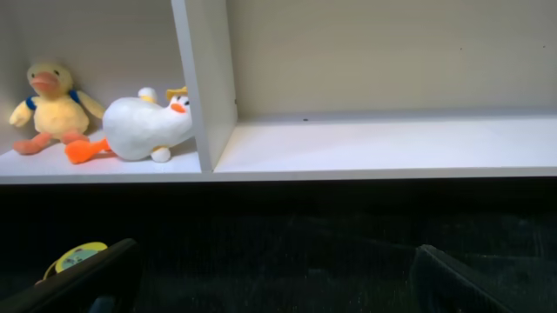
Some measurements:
Prompt: How far are the pincers' tips from the white duck plush at x=143, y=126? Roughly is fine.
Response: About 28 centimeters.

